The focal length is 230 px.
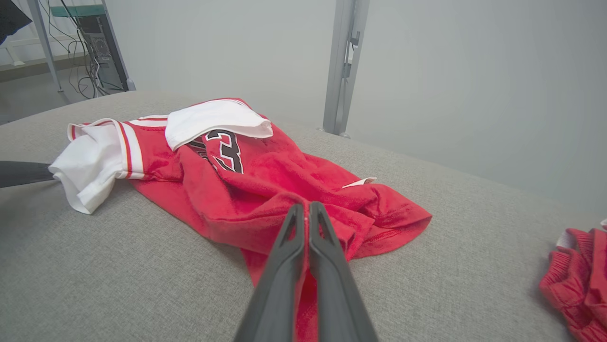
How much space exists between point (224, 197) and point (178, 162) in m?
0.088

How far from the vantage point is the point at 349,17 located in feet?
1.773

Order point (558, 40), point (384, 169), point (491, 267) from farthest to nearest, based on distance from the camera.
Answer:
point (558, 40)
point (384, 169)
point (491, 267)

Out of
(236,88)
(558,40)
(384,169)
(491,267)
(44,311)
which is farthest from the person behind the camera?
(236,88)

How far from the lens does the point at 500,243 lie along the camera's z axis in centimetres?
22.2

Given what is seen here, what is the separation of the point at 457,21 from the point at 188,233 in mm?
607

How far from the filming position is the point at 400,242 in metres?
0.209

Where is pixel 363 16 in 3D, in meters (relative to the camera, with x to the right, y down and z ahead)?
(0.137, -0.395, 0.527)

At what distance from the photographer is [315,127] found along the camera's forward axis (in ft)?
2.384

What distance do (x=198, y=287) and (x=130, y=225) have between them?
0.096 meters

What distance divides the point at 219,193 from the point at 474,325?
21.4 centimetres

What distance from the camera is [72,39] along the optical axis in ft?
4.980

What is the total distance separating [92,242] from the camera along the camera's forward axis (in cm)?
19.7

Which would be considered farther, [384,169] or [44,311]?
[384,169]

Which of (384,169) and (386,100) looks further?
(386,100)

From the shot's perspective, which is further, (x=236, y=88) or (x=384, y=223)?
(x=236, y=88)

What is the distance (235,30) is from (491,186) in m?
0.745

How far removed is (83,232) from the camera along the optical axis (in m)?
0.203

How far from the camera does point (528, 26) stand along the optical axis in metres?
0.407

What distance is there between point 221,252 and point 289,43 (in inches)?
24.53

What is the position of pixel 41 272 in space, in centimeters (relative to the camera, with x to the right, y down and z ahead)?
(-20.9, 6.7, 17.8)

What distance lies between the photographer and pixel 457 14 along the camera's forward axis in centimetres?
44.9

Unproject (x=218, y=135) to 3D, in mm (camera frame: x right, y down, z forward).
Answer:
(-90, -58, 250)
